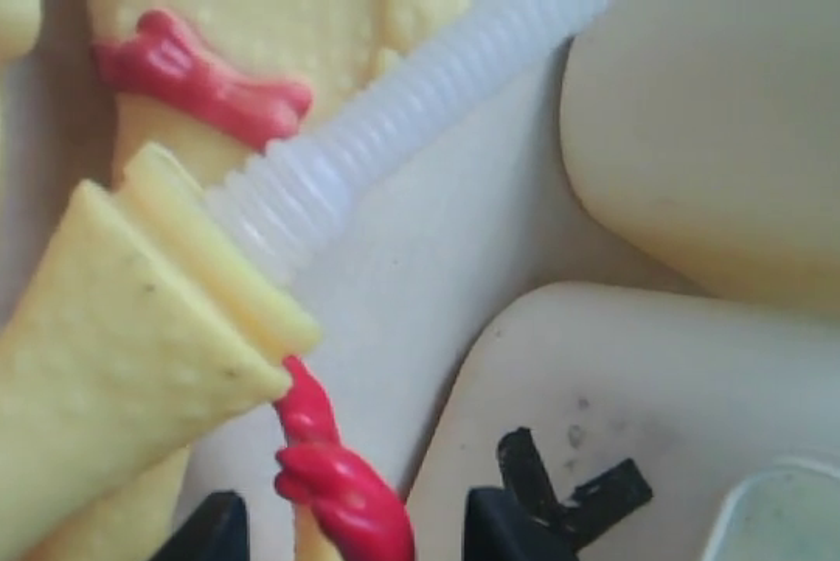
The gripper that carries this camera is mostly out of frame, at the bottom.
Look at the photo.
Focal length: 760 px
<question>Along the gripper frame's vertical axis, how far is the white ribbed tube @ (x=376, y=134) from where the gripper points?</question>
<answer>0.061 m up</answer>
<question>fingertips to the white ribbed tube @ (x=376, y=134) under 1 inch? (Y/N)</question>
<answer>N</answer>
